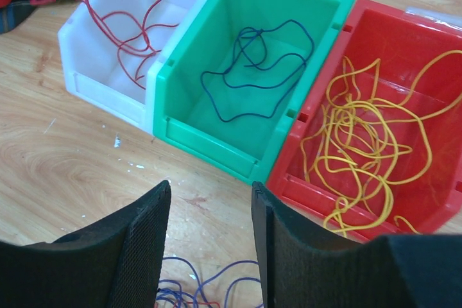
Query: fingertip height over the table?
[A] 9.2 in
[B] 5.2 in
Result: B
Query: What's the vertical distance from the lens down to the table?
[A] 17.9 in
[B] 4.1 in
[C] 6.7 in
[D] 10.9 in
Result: D
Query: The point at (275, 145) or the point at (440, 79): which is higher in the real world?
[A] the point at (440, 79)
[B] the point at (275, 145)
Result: B
